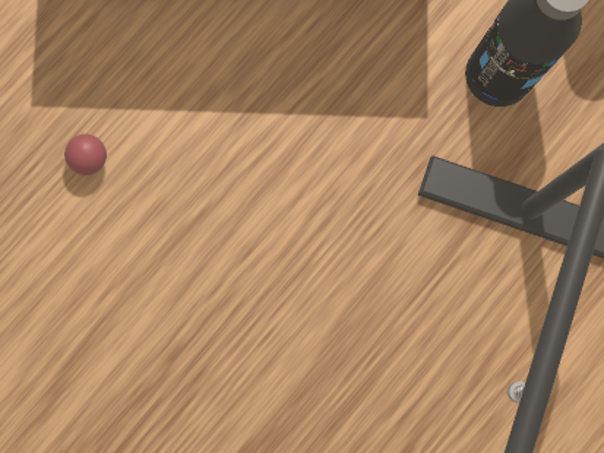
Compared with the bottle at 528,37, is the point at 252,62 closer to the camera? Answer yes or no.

No

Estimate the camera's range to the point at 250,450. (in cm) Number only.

73.3

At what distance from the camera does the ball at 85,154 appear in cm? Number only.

73.4

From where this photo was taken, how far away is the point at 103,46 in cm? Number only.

78.2

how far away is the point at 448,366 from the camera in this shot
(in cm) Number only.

75.5

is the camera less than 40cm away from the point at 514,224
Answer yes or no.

No

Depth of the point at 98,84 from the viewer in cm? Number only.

77.6

